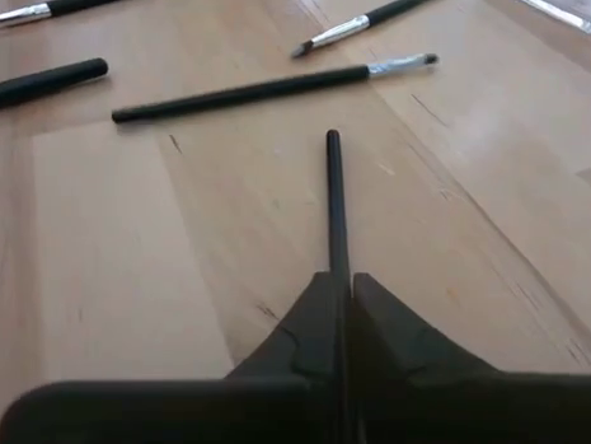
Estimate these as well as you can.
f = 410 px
Q1. Tell me the distance from the viewpoint to the thin dark brush handle at (334,201). Answer in m. Round it.
A1. 0.14

Q2. What distance is the spot at (303,92) from the camera at? Answer in m. Round it.
A2. 0.18

Q3. What's the depth to the spot at (320,293)? Answer in m. Round it.
A3. 0.09

